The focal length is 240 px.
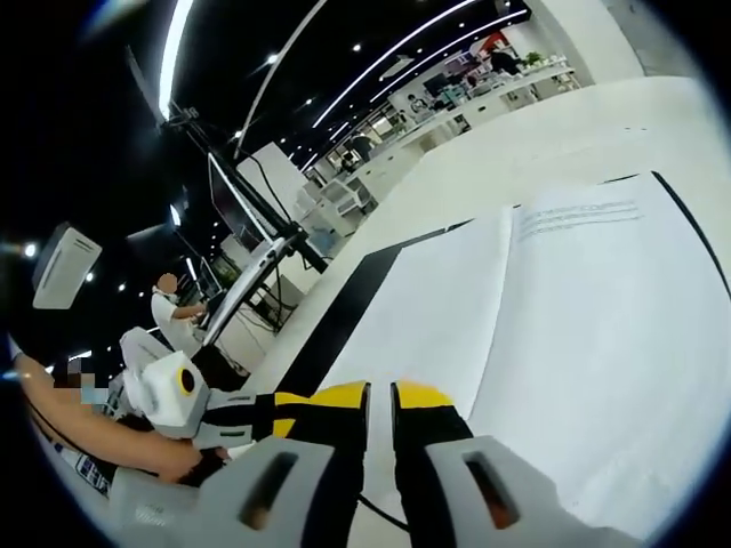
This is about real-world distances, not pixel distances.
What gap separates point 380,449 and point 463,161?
588 mm

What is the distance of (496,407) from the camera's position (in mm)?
109

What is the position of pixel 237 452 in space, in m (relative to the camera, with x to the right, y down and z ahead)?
(-0.120, 0.151, 0.142)

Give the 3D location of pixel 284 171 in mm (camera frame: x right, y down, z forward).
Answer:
(-1729, -2066, 4086)

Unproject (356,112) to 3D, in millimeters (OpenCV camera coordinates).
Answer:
(-428, -3988, 4760)

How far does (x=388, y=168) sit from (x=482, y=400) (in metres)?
2.628

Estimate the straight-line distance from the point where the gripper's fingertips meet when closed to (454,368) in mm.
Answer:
57

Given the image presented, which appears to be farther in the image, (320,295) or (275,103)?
(275,103)

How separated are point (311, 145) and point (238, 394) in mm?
5874

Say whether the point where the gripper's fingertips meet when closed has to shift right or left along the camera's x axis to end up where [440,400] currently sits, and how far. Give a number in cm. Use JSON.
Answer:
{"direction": "right", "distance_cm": 2.4}

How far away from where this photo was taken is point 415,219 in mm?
427

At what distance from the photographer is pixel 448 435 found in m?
0.067

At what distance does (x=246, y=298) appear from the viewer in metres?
0.418

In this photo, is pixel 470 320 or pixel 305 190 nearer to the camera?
pixel 470 320

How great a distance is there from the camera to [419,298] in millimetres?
244

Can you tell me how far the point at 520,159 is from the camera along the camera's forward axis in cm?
32.0

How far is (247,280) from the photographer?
1.394ft

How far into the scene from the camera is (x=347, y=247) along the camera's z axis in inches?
23.53

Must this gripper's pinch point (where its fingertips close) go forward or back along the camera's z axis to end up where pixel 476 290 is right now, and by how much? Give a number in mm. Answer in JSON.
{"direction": "forward", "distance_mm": 66}

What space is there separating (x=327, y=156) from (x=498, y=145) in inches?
214.80

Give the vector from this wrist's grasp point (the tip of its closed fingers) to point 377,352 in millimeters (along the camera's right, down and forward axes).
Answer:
(-1, 9, 102)

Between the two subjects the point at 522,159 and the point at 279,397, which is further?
the point at 522,159

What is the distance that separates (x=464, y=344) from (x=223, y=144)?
4358 millimetres

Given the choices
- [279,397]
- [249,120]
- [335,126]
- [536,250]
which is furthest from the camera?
[335,126]

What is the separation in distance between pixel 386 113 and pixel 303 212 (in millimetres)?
3337

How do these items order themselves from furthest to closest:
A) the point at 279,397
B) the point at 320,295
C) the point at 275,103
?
1. the point at 275,103
2. the point at 320,295
3. the point at 279,397

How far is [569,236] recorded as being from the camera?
0.147 m
